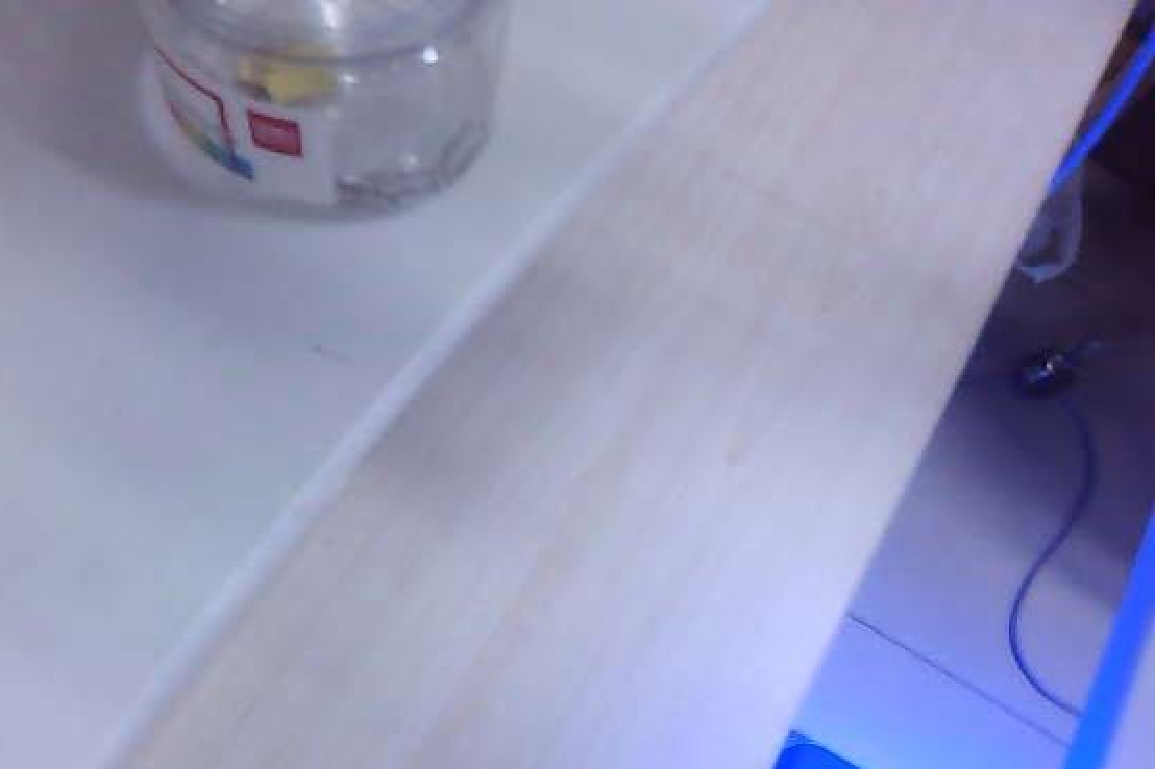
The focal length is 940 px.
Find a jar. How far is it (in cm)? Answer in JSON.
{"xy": [324, 94], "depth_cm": 24.8}
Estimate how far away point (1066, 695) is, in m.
1.161
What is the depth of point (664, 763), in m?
0.294
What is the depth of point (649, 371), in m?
0.341
